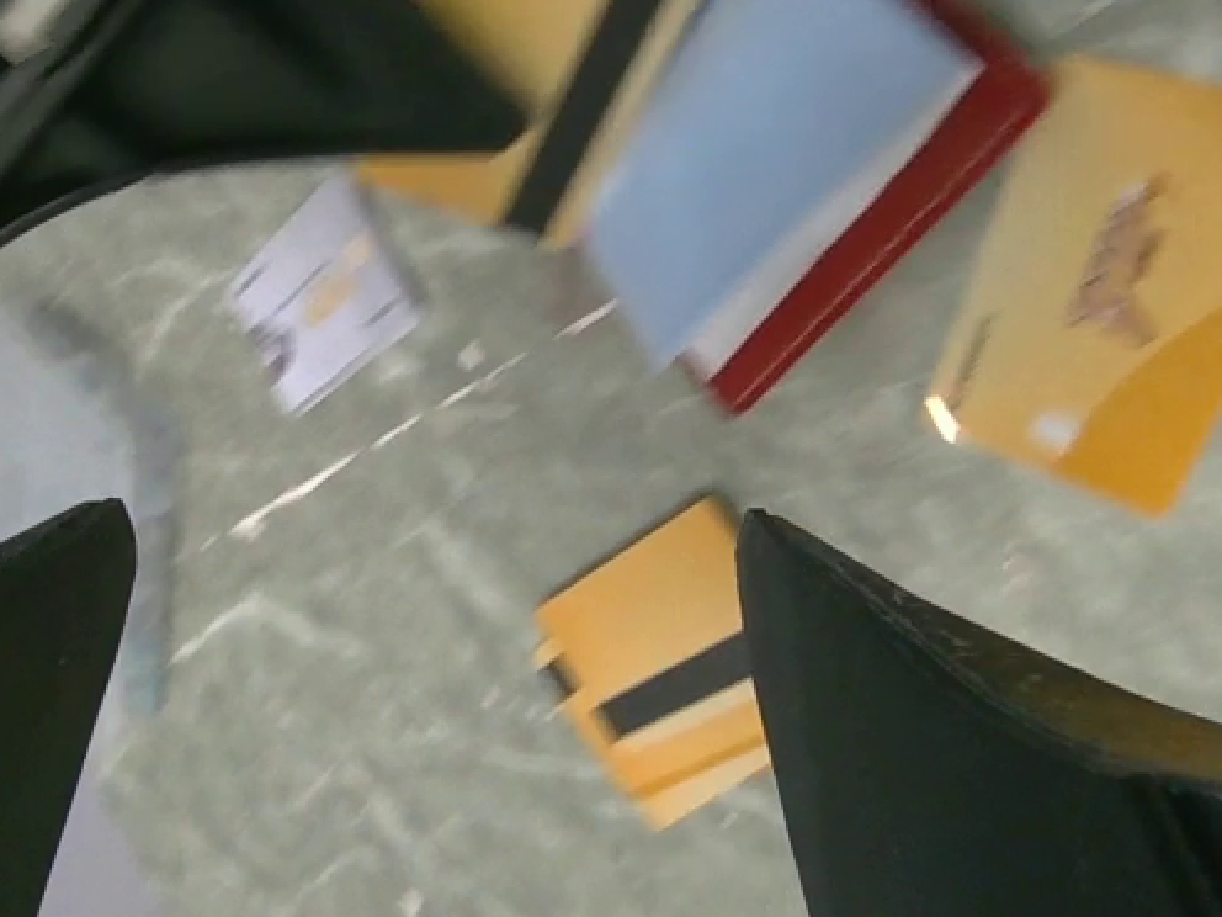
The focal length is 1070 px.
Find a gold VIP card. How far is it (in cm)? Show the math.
Pixel: (1178, 176)
Opposite edges: (1064, 479), (1213, 85)
Span in the image = √((1213 - 1064)² + (479 - 85)²) = 421 px
Physical span ≈ 8.4 cm
Depth = focal length · physical span / span in the image = 1070 · 8.4 / 421 = 21.3 cm
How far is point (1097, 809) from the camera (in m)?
0.064
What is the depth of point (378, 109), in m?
0.220
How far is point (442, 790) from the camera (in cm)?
41.9
